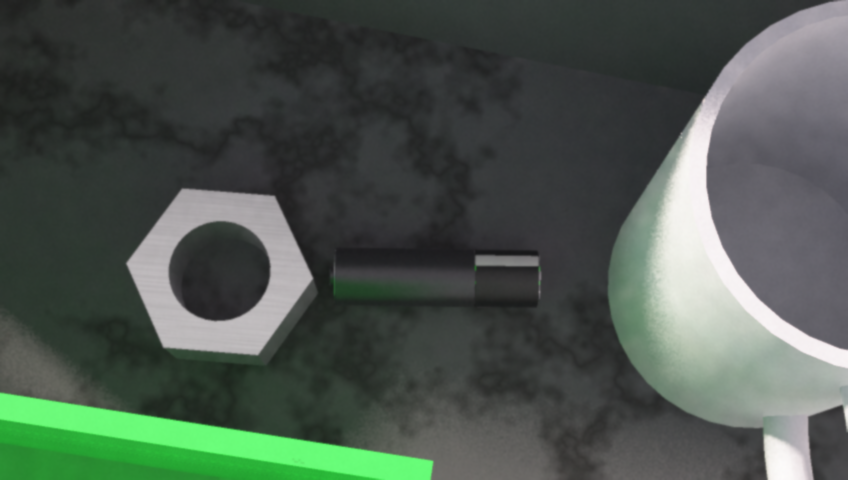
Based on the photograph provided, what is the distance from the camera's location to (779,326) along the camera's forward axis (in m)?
0.258

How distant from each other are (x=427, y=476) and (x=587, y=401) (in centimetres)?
12.9

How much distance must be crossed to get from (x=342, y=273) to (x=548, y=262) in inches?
2.11

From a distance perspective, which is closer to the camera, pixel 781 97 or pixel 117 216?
pixel 781 97

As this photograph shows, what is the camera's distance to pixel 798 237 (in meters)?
0.369

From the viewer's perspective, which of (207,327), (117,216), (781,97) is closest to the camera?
(781,97)

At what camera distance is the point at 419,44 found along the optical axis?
15.09 inches

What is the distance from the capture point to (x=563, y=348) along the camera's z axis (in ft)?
1.204

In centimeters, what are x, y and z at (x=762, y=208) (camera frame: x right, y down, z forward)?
(8.5, -0.8, 37.1)

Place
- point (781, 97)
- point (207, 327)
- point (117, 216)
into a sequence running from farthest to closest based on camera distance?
point (117, 216)
point (207, 327)
point (781, 97)

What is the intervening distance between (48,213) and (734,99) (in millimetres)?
175

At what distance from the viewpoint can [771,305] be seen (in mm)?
366

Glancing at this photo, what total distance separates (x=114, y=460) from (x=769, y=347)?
16.6 cm

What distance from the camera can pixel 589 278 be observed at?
1.216 ft

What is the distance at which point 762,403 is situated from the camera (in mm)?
317

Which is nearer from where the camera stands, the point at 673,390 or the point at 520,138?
the point at 673,390

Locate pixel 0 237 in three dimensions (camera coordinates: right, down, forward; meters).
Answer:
(-0.107, -0.001, 0.371)

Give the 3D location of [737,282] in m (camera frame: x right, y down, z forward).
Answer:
(0.055, 0.007, 0.260)

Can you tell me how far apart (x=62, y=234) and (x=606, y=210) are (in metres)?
0.138

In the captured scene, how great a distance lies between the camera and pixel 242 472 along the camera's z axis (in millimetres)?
304

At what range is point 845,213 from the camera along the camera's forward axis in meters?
0.371

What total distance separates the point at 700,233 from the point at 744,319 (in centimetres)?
1.8

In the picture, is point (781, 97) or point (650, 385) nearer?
point (781, 97)
